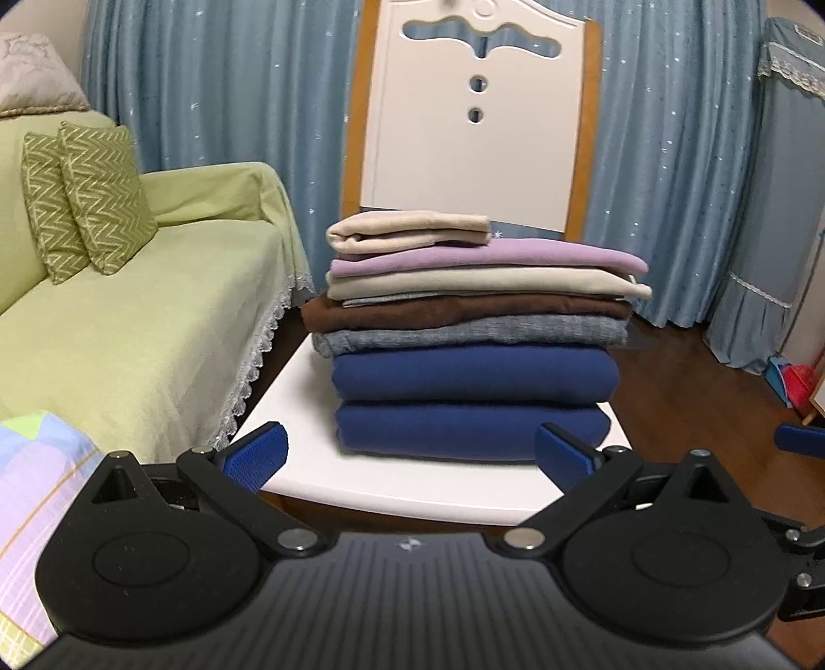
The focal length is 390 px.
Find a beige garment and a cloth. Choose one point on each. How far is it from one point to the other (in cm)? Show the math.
Beige garment: at (362, 233), depth ≈ 26.4 cm
Cloth: at (454, 431), depth ≈ 29.9 cm
Difference in the image plane ≈ 16.2 cm
Depth difference = 29.9 − 26.4 = 3.5 cm
Straight-line distance = √(difference in the image plane² + depth difference²) = √(16.2² + 3.5²) = 16.6 cm
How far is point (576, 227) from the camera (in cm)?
60.9
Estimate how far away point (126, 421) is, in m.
0.328
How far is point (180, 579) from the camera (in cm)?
4.4
